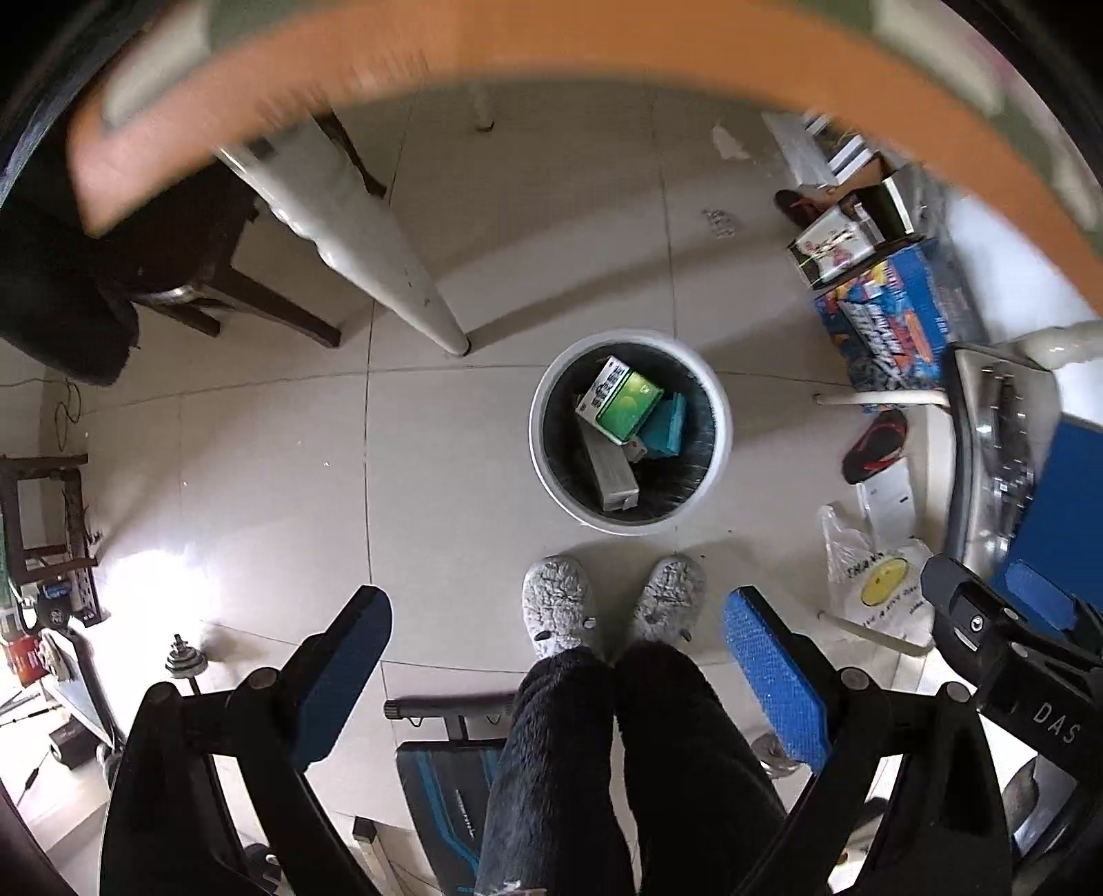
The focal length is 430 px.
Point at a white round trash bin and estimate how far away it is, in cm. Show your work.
Pixel: (672, 483)
Edges: (561, 505), (696, 353)
Size in the image = sqrt((696 - 561)^2 + (505 - 353)^2) = 203 px
True size: about 25.3 cm
Depth = focal length * true size / size in the image = 430 * 25.3 / 203 = 53.6 cm
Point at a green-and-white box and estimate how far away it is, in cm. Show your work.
Pixel: (618, 402)
Edges: (598, 429), (638, 373)
Size in the image = sqrt((638 - 598)^2 + (429 - 373)^2) = 69 px
True size: about 8.6 cm
Depth = focal length * true size / size in the image = 430 * 8.6 / 69 = 53.6 cm
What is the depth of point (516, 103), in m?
0.751
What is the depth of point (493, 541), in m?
0.776
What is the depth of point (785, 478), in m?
0.781
